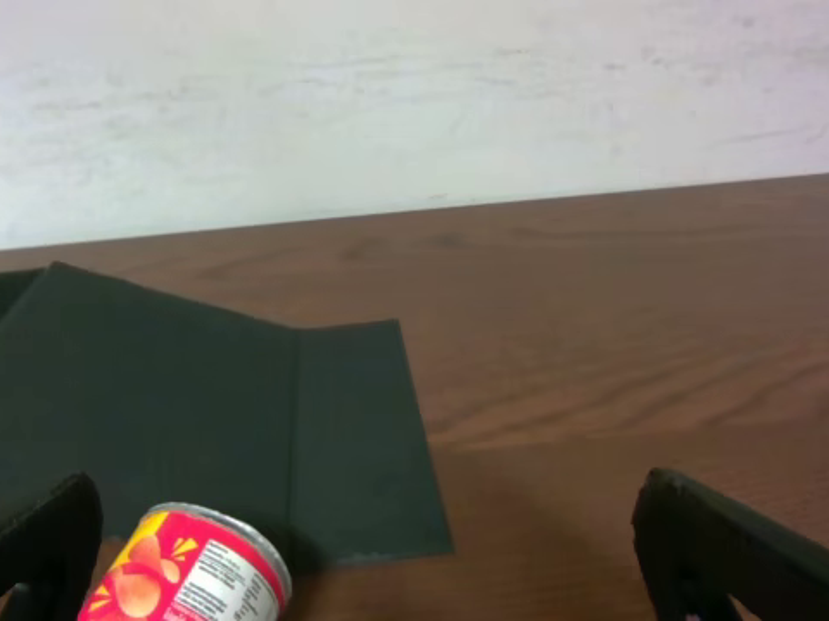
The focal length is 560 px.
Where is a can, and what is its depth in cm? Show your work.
Pixel: (197, 570)
Edge pixels: (113, 562), (284, 562)
Apparent size = 284 - 113 = 171 px
Real size ≈ 6.2 cm
Distance from the camera = focal length × real size / apparent size = 560 × 6.2 / 171 = 20.3 cm
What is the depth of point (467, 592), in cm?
24.7
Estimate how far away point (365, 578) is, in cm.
25.6
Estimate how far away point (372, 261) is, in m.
0.52
